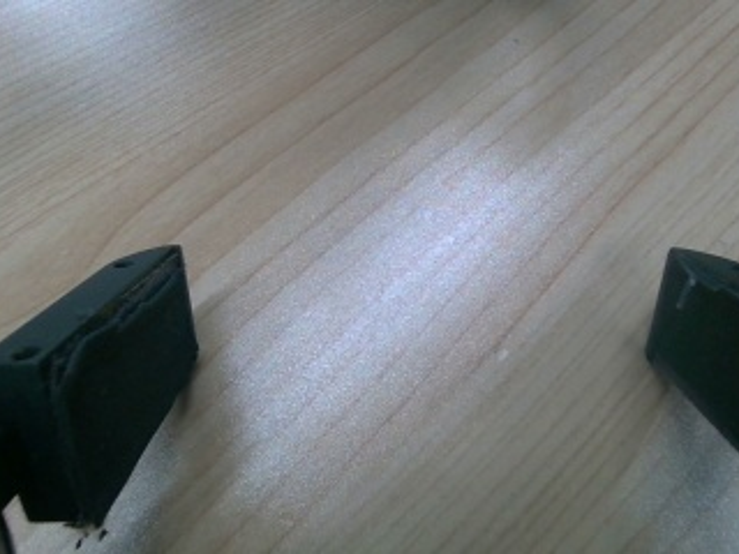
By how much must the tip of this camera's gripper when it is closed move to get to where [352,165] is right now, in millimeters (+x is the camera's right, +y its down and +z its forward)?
(-19, -28, 6)

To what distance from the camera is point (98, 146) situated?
4.75 inches

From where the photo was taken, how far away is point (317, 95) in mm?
126

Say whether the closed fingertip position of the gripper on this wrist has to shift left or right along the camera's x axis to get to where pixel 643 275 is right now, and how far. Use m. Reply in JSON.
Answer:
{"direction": "right", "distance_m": 0.044}

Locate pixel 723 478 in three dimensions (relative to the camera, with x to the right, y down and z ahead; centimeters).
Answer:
(6.5, 3.7, 8.9)

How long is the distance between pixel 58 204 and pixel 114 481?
0.073 metres

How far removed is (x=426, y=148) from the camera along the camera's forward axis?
0.389ft

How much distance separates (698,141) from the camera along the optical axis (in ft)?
0.387

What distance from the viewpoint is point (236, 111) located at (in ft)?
0.407

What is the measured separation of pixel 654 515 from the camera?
87 mm

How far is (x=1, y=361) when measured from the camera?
56mm

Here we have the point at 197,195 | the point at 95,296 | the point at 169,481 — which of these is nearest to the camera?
the point at 95,296

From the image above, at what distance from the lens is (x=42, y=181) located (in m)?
0.117

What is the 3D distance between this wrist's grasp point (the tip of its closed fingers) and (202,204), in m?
0.055

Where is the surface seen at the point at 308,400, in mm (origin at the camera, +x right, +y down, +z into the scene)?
(-12, 24, 96)

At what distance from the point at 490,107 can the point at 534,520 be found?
93 millimetres

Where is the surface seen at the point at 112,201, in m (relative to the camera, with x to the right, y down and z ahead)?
(-0.058, -0.017, 0.114)

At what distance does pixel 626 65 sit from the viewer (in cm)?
12.8

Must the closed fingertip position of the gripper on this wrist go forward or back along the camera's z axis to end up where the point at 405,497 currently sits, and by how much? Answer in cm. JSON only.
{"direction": "back", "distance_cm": 2.2}

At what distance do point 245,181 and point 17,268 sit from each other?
0.167 ft

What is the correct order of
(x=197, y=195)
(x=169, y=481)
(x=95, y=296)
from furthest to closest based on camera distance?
(x=197, y=195), (x=169, y=481), (x=95, y=296)

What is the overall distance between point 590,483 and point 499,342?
0.030 metres

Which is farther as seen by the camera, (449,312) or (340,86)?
(340,86)

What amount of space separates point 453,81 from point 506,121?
18 millimetres

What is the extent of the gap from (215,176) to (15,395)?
70 mm

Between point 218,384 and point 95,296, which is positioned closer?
point 95,296
